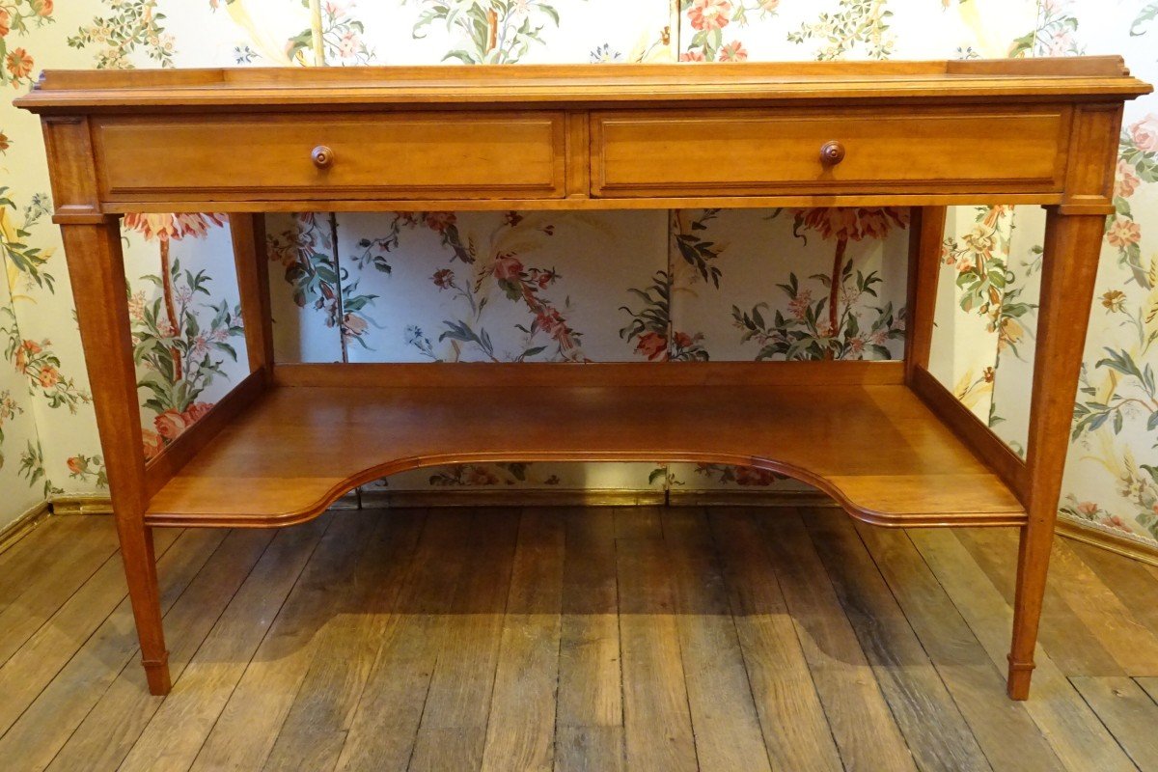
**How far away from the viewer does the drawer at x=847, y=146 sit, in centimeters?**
Maybe 163.7 cm.

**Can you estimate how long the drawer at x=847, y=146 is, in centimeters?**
Estimated 54.1 cm.

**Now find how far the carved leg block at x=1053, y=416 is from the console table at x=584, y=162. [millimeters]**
It's about 637 mm.

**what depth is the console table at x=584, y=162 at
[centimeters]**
About 165.2 cm from the camera.

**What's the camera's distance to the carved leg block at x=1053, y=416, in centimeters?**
Maybe 170.2 cm.

